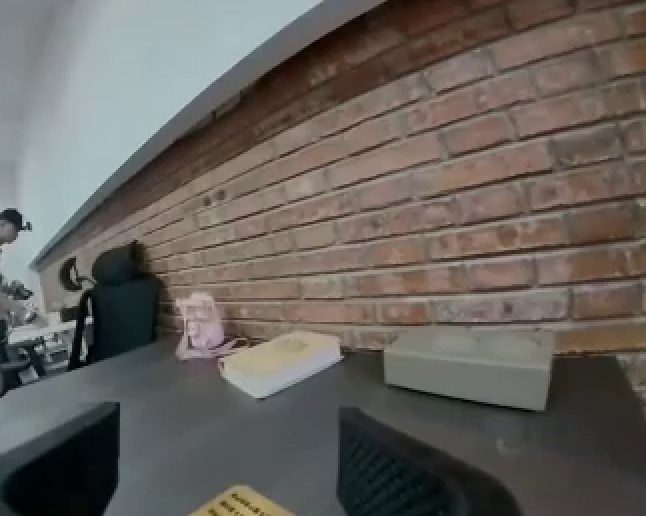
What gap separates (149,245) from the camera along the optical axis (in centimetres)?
110.2

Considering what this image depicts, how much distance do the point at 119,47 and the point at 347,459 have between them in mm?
1334

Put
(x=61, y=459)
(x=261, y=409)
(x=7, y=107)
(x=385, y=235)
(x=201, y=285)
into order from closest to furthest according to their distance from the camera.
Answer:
(x=61, y=459), (x=261, y=409), (x=385, y=235), (x=201, y=285), (x=7, y=107)

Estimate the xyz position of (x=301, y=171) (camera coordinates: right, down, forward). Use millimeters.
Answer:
(-45, -201, 693)

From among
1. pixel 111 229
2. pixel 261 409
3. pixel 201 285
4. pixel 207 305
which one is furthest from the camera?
pixel 111 229

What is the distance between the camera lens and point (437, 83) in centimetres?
52.1

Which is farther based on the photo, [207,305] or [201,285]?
[201,285]

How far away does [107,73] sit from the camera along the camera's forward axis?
879 millimetres

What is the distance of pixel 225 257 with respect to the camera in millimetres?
867

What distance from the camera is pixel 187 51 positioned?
0.631 m

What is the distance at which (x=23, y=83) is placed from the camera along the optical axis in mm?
1718

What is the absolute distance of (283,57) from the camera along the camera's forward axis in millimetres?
593

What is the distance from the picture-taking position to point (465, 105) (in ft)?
1.667

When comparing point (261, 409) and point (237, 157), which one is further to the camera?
point (237, 157)

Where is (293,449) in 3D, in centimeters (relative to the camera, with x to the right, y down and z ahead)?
(-2.7, 25.2, 36.3)

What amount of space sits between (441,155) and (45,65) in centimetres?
283.0

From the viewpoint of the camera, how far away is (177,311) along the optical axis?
1.054 meters

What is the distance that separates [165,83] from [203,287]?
65.2cm

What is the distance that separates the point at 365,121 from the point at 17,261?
4841 millimetres

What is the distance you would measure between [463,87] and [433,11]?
15.9cm

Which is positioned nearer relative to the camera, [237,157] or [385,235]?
[385,235]

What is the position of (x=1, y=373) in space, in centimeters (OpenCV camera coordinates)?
(-20.3, 7.9, 11.5)

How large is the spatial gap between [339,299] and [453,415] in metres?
0.351
